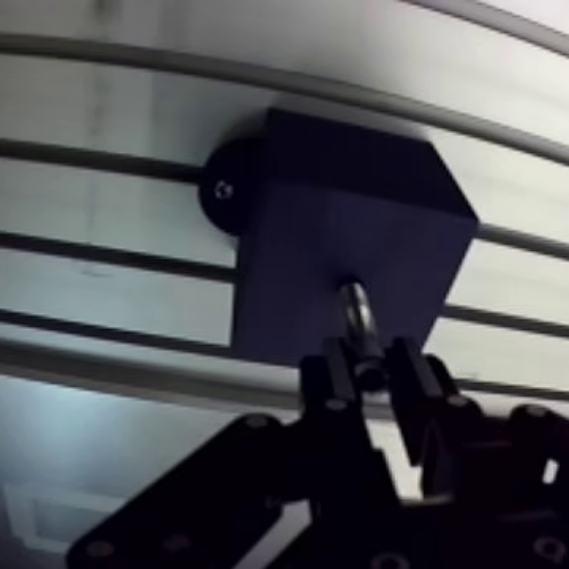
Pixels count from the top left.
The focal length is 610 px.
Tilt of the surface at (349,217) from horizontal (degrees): 3 deg
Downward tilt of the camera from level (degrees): 54 deg
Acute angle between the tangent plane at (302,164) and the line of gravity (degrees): 1 deg
